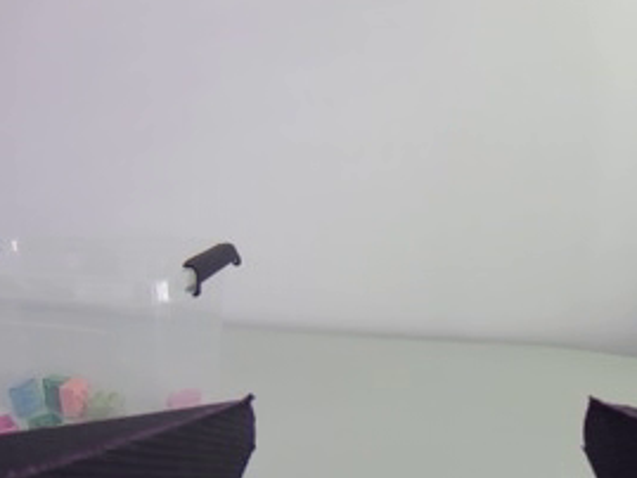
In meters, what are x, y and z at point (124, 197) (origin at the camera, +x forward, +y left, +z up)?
(0.869, 0.330, 0.072)

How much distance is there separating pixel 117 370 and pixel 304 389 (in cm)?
28.4

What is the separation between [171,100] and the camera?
83.2 cm

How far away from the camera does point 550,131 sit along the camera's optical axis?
0.73 m

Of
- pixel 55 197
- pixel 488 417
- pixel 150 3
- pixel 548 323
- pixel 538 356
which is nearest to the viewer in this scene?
pixel 488 417

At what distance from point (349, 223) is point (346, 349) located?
7.35 inches

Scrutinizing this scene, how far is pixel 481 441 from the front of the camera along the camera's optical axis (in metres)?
0.47

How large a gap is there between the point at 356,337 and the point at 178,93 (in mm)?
475

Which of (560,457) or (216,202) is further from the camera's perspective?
(216,202)

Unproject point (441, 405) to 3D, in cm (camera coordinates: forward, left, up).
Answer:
(55.6, -13.1, -18.2)

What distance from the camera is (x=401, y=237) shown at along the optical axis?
2.596ft

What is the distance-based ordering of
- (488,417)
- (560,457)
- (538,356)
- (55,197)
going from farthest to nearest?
1. (55,197)
2. (538,356)
3. (488,417)
4. (560,457)

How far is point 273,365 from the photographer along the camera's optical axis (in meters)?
0.68

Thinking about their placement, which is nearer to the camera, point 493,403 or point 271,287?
point 493,403

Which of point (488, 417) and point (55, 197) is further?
point (55, 197)

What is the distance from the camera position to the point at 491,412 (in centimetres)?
53.1

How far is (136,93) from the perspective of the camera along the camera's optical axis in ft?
2.77

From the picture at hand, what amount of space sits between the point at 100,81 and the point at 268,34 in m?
0.31

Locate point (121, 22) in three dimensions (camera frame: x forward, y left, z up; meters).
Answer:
(0.833, 0.350, 0.368)

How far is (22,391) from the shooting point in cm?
37.9

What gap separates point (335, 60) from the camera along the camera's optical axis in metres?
0.78

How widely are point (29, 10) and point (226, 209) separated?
583 mm

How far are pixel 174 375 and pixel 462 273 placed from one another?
0.52 meters
